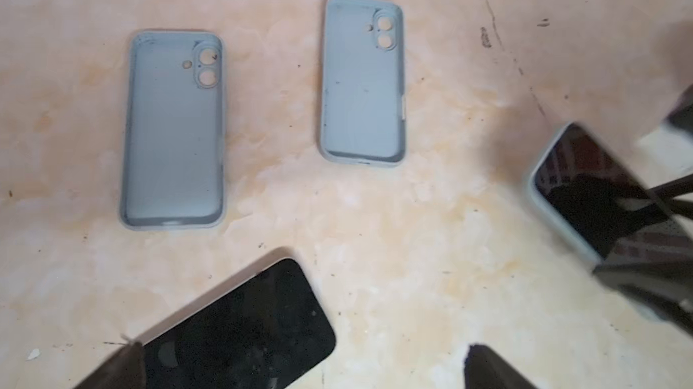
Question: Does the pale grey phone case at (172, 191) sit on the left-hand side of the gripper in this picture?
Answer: yes

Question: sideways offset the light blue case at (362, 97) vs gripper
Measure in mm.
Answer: right: 54mm

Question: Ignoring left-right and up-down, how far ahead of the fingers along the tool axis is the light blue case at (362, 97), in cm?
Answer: about 23.1cm

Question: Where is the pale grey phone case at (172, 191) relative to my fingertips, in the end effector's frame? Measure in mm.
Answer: left: 96mm, down: 36mm and forward: 159mm

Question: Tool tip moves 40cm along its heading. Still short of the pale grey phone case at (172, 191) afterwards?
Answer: no

